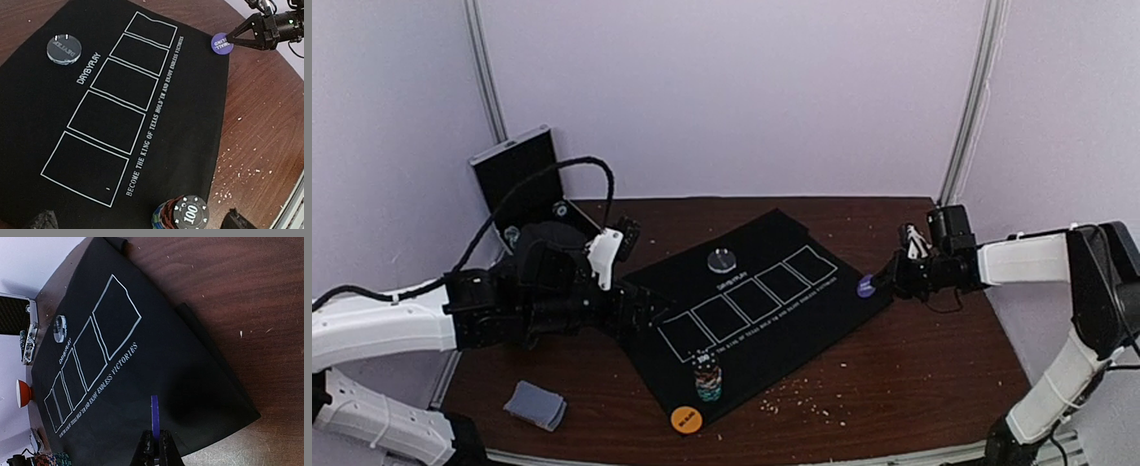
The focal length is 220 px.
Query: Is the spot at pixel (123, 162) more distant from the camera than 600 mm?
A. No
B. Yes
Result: A. No
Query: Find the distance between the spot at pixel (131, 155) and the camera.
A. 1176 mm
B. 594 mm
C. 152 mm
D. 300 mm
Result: D. 300 mm
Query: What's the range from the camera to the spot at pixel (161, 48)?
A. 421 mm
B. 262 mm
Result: A. 421 mm
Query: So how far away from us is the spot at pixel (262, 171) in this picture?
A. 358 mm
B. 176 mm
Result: A. 358 mm
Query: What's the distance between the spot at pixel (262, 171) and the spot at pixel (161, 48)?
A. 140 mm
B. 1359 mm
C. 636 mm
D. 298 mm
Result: D. 298 mm
